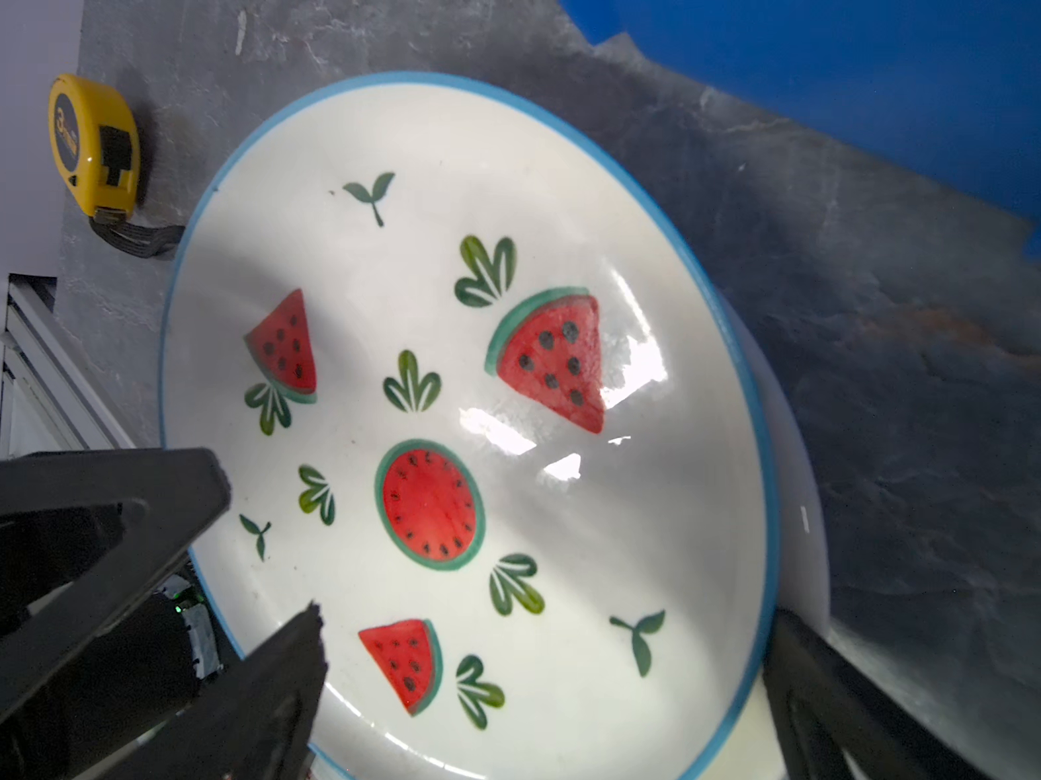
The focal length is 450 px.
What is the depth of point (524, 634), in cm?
13.5
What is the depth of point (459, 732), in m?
0.15
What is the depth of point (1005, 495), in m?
0.09
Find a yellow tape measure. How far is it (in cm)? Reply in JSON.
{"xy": [96, 150], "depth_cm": 22.6}
